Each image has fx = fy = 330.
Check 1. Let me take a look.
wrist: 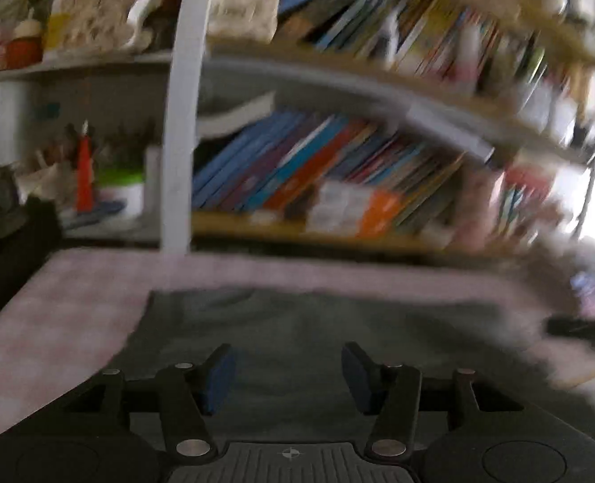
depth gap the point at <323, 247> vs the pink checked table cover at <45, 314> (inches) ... 13
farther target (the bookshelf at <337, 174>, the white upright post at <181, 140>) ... bookshelf
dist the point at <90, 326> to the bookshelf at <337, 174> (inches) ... 18
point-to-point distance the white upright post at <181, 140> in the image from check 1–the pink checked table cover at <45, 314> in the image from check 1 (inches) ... 11
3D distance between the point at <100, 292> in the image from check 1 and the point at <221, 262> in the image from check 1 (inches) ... 7
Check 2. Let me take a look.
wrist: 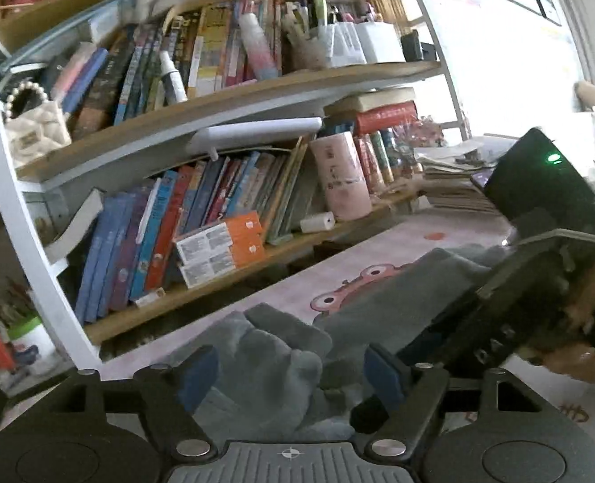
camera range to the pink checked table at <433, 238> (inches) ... 21
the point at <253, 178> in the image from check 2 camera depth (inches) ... 24
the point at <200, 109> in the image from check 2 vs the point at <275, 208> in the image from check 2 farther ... point at <275, 208> in the image from check 2
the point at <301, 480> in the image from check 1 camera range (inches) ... 2
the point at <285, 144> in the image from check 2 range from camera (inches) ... 25
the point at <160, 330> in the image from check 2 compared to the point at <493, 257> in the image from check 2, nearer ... point at <493, 257> in the image from check 2
